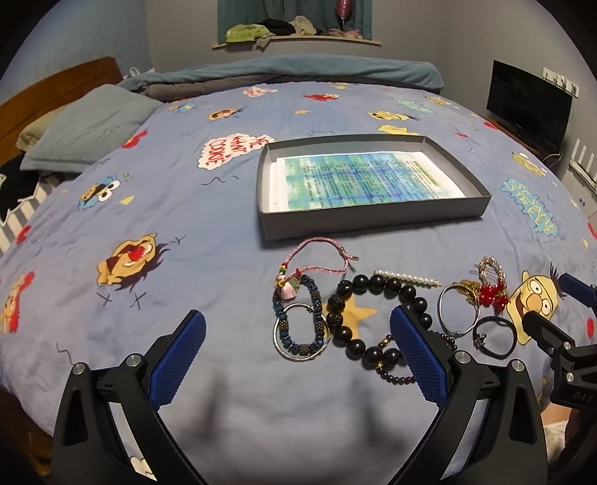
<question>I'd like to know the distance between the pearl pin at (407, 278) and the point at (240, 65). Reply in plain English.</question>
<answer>Around 122.0 cm.</answer>
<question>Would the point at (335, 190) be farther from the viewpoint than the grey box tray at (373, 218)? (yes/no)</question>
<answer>Yes.</answer>
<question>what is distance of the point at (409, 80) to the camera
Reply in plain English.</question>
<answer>Around 88.9 cm.</answer>
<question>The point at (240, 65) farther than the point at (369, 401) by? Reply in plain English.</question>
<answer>73.0 cm farther.</answer>
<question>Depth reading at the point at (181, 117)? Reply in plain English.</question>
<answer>Looks like 62.2 cm.</answer>
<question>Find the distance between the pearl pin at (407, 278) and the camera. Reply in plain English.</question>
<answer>19.0 cm or so.</answer>
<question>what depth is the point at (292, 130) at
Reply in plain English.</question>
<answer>45.2 cm or so.</answer>
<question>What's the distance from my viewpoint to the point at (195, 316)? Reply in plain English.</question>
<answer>10.1 cm, roughly.</answer>
